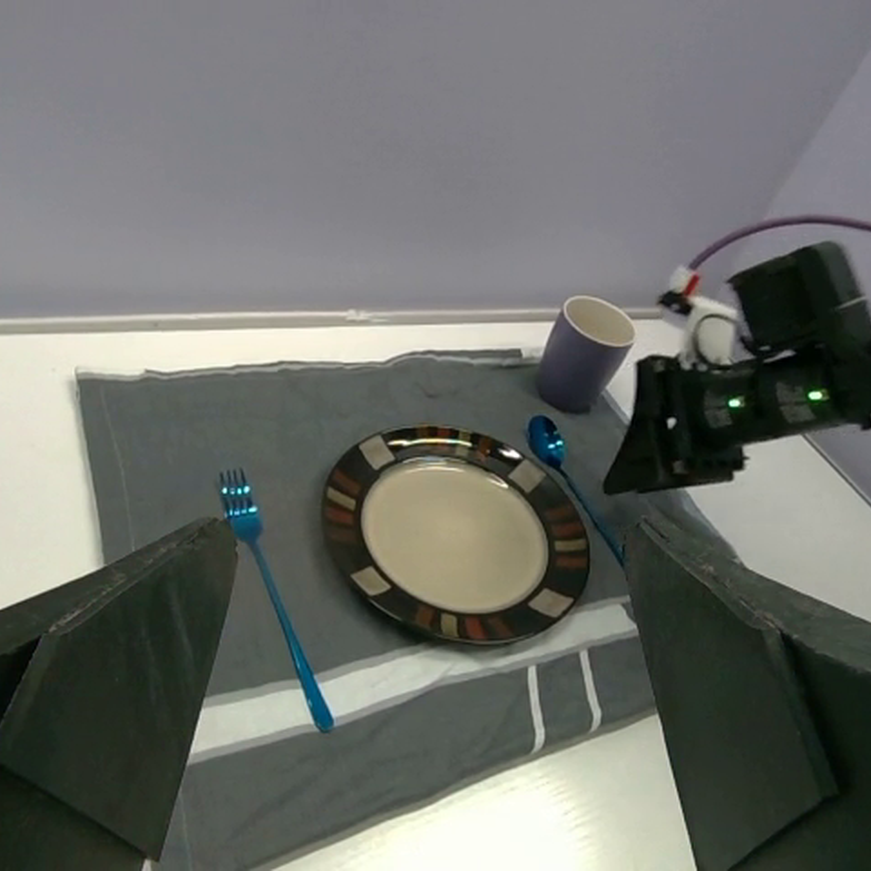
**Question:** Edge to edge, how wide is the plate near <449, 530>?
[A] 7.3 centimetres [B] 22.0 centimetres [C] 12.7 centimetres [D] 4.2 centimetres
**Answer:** [B]

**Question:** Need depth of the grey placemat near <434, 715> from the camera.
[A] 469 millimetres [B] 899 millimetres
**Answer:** [A]

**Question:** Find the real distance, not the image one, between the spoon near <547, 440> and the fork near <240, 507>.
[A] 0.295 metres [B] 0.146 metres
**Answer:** [A]

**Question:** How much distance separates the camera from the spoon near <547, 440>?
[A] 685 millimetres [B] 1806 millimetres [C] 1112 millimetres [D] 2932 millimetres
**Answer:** [A]

